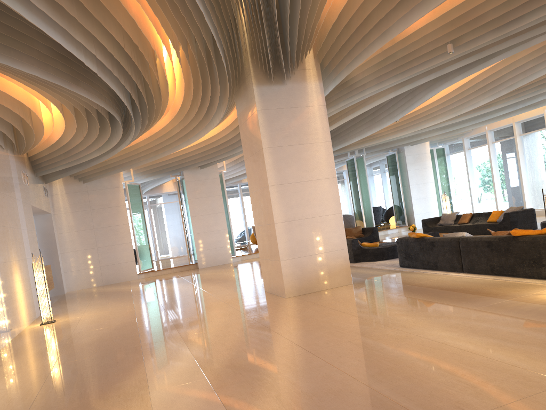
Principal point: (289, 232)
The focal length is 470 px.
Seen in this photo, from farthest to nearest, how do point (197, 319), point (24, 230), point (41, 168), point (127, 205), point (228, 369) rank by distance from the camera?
1. point (127, 205)
2. point (41, 168)
3. point (24, 230)
4. point (197, 319)
5. point (228, 369)

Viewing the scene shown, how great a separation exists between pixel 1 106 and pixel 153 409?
6.96 meters

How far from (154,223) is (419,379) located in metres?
21.8

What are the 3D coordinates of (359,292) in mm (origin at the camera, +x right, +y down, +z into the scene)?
(1078, 934, 7307)

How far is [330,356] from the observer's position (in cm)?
431

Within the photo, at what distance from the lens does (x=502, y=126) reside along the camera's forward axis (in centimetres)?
1805

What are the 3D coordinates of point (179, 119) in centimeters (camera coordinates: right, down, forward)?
(-248, -255, 1068)

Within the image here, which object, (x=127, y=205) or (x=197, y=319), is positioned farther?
(x=127, y=205)

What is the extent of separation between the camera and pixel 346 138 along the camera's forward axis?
53.1 ft

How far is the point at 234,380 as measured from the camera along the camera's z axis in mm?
4069

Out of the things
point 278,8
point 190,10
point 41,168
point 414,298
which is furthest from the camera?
point 41,168

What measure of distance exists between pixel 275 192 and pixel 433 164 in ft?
48.5

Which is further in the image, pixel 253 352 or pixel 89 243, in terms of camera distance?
pixel 89 243

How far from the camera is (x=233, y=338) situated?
561 centimetres

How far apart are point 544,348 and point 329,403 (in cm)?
177

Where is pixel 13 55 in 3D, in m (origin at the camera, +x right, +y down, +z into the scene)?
(-3.14, -2.01, 5.38)

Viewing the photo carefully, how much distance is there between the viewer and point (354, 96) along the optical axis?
975cm

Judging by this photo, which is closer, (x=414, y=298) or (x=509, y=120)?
(x=414, y=298)

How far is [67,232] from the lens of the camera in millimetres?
15743

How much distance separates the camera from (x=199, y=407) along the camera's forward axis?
3.56m

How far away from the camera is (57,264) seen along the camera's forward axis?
15100 millimetres

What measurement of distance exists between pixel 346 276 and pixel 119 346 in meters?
3.87

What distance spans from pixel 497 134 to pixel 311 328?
15.9m
